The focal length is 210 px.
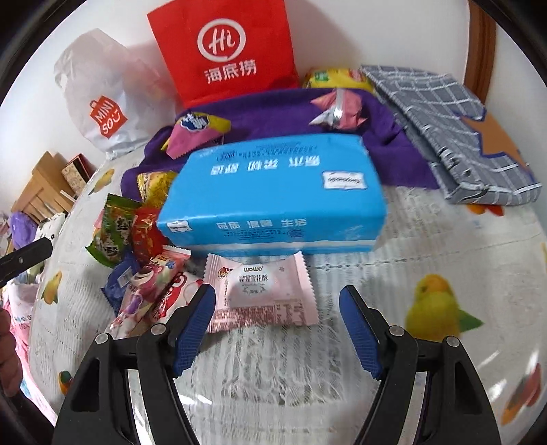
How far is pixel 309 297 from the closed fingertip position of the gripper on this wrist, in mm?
22

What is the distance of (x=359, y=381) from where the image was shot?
0.332ft

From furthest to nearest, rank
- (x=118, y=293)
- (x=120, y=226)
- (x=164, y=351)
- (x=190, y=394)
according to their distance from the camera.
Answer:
(x=120, y=226), (x=118, y=293), (x=190, y=394), (x=164, y=351)

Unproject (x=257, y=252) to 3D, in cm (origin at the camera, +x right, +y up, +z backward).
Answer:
(-1.6, -1.5, -16.1)

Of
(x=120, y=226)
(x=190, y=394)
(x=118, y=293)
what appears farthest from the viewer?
(x=120, y=226)

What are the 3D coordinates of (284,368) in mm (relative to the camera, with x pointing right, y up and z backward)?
(4, -87, -115)

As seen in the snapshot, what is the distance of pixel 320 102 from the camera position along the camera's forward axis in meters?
0.241

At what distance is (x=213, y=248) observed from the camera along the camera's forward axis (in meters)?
0.159

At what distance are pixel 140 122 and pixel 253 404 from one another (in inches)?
18.60

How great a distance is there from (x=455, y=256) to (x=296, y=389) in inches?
6.58

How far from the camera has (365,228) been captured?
0.123m

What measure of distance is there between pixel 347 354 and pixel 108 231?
230 millimetres

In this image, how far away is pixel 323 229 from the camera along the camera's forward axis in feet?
0.415

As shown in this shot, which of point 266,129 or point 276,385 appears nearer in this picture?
point 276,385

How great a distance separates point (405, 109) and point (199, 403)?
0.360 m

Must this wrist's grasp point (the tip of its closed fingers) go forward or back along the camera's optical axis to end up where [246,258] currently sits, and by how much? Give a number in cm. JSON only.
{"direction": "forward", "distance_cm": 4.0}

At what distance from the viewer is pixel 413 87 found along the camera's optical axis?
0.263 meters

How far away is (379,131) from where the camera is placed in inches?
8.45

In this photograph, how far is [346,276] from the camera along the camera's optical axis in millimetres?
148

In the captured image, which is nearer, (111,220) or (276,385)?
(276,385)

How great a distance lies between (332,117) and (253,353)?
0.256 meters

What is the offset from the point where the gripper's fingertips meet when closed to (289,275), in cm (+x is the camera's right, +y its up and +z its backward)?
(0.7, 0.8, -1.3)

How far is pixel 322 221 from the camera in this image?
0.396ft

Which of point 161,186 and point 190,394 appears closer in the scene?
point 190,394

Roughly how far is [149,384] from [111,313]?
17.4 cm

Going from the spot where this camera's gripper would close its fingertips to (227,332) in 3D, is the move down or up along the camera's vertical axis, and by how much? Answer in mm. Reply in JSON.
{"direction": "down", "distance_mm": 35}

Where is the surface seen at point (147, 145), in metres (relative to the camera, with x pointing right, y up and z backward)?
(-0.200, 0.133, -0.256)
